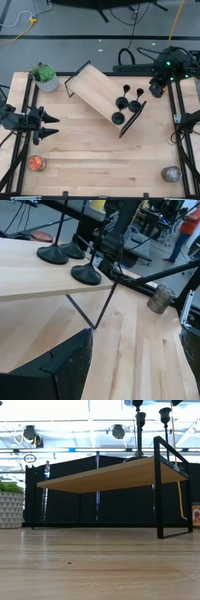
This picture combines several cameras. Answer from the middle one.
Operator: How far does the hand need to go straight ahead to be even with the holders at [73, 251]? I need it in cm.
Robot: 36.2 cm
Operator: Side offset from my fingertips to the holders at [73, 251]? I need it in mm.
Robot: left by 124 mm
